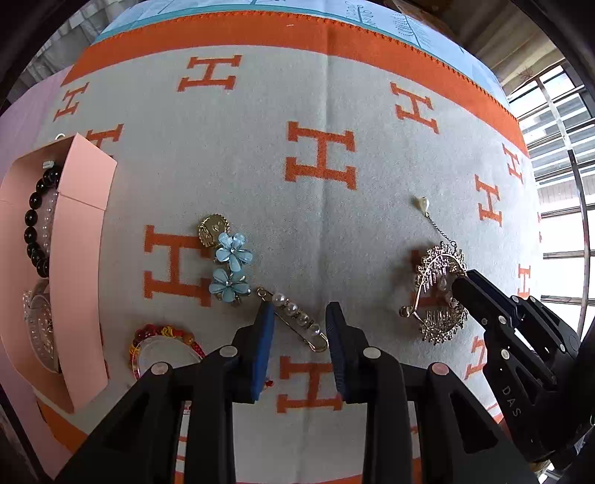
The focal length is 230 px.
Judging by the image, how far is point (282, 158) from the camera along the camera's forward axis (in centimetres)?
13.3

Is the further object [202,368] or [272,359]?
[272,359]

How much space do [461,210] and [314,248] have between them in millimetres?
132

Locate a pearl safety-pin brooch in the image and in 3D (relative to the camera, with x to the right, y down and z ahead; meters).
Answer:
[295, 319], at (-0.001, 0.039, 0.129)

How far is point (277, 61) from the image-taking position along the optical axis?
135 millimetres

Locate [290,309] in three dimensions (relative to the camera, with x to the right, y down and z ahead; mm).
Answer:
(-3, 33, 127)

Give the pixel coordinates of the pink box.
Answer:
(80, 260)

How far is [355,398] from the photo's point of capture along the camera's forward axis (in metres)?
0.06

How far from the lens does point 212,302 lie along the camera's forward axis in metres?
0.12

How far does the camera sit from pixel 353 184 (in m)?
0.14

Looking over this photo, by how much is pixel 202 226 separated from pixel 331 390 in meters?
0.13

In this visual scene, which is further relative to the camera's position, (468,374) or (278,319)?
(468,374)

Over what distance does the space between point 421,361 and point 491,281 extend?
0.11 m

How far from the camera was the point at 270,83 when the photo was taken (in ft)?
0.44

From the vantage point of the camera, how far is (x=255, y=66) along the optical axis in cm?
13.2

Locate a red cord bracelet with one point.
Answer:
[163,339]

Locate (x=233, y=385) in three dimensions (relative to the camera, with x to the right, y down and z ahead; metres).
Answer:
(-0.020, 0.042, 0.062)

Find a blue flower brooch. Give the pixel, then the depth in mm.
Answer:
(231, 264), 113 mm

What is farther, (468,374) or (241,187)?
(468,374)

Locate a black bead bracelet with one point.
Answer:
(32, 220)

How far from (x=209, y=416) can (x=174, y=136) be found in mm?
154

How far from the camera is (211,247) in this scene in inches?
4.82
